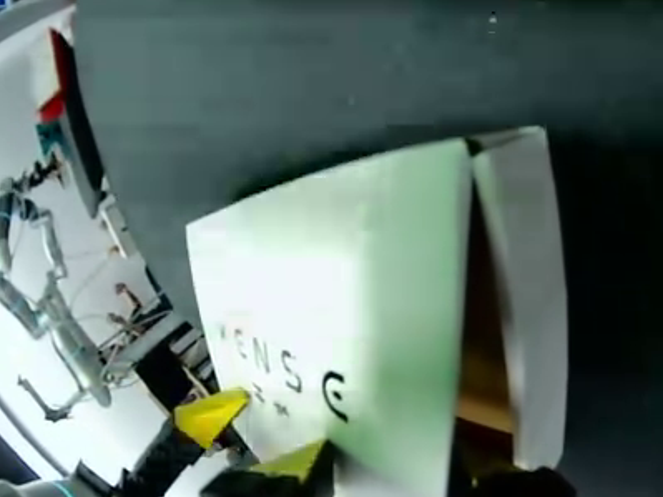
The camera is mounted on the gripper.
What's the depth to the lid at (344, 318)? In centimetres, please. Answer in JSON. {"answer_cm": 9.2}
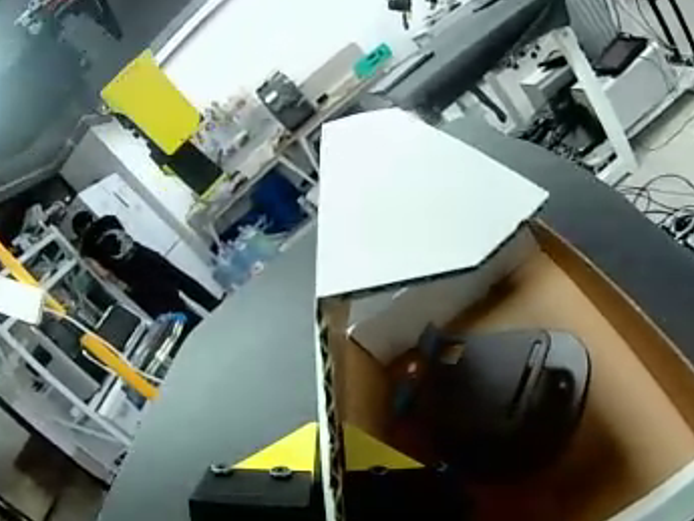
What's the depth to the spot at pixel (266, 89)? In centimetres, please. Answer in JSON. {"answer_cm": 426.0}
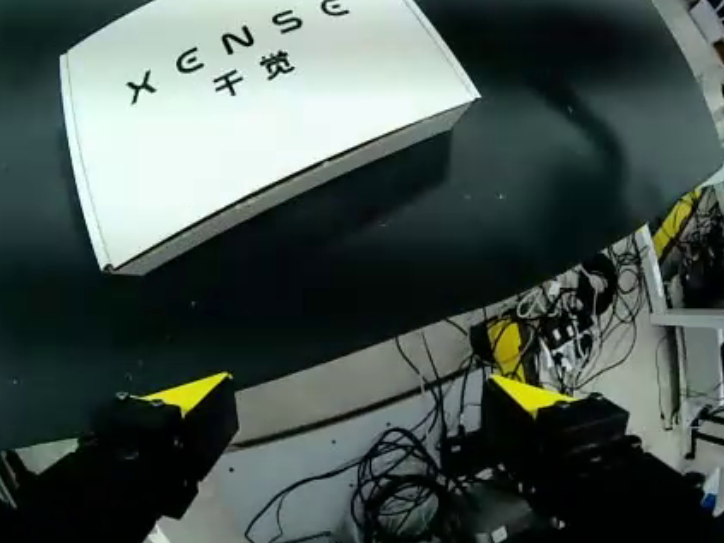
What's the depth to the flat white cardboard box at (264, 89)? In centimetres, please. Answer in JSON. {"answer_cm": 14.6}
